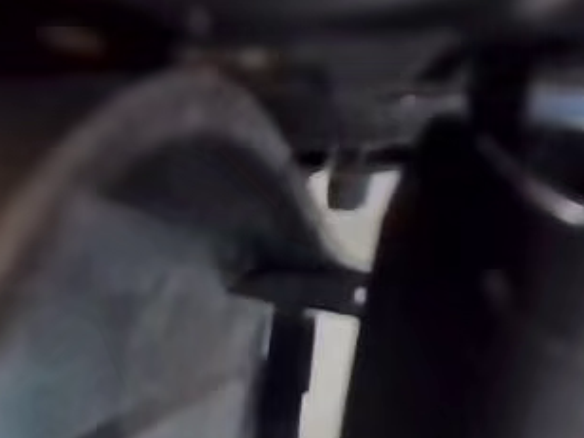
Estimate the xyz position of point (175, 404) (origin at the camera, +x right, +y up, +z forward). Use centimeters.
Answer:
(-2.0, -3.1, 9.1)

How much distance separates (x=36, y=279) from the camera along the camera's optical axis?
0.06m

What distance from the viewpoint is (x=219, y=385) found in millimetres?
95

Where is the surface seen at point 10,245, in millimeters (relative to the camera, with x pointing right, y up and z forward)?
(-30, -3, 58)

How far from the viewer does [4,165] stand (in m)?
0.06

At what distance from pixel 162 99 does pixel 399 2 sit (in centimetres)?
2.2

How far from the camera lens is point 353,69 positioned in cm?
5.4

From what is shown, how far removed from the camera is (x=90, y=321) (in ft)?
0.24

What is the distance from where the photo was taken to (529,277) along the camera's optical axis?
0.04 meters

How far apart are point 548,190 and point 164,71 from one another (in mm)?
34

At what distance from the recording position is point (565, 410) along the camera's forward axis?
0.04m

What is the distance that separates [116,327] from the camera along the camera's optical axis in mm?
79

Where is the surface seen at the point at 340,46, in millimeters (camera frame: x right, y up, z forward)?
(4, 15, 51)

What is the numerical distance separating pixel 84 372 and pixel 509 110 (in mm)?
62

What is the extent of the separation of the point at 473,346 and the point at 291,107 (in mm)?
31

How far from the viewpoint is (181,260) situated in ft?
0.27

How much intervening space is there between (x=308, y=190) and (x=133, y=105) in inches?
1.37

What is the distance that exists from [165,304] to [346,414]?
3.7cm
